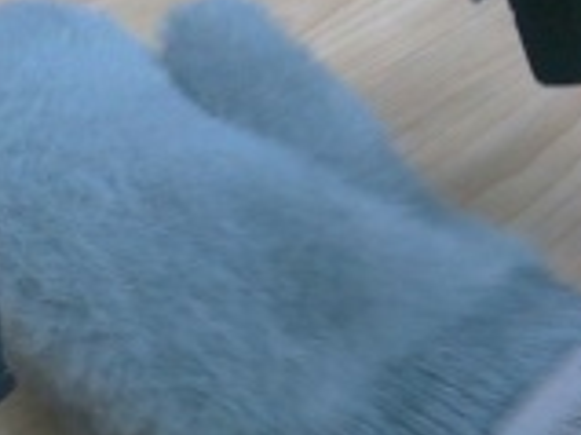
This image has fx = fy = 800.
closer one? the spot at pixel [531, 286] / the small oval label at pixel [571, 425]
The small oval label at pixel [571, 425].
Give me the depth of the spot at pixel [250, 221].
146 mm.
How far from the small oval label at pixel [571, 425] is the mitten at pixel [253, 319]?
55 mm.
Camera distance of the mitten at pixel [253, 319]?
140 mm.
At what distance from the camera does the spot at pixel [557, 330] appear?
147 mm.
